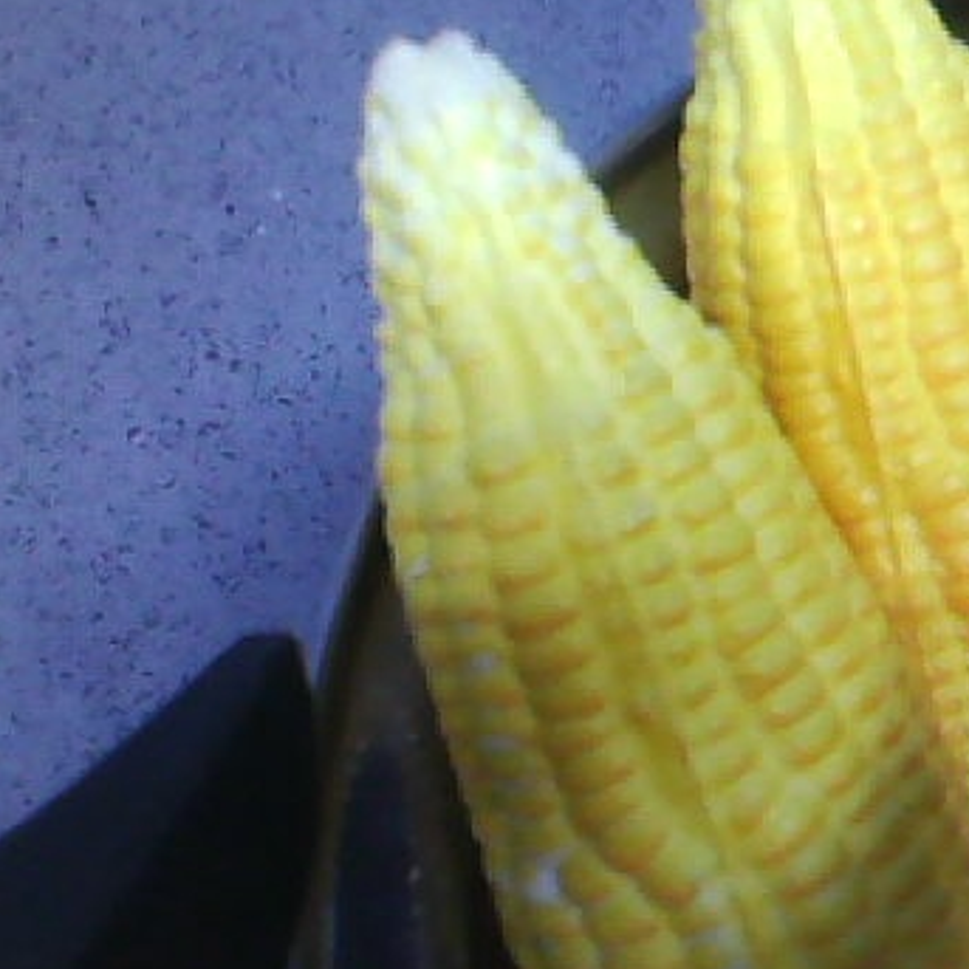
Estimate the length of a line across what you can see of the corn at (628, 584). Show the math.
Physical size ≈ 4.0 cm
Opposite edges: (418, 649), (832, 523)
Size in pixels = √((832 - 418)² + (649 - 523)²) = 433 px
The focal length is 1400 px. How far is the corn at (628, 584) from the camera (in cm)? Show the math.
Depth = focal length · physical size / size in pixels = 1400 · 4.0 / 433 = 12.9 cm
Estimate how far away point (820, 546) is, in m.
0.130
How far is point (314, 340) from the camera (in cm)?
30.4
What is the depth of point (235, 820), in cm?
9.7
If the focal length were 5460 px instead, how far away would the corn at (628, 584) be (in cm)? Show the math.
Depth = focal length · physical size / size in pixels = 5460 · 4.0 / 433 = 50.4 cm
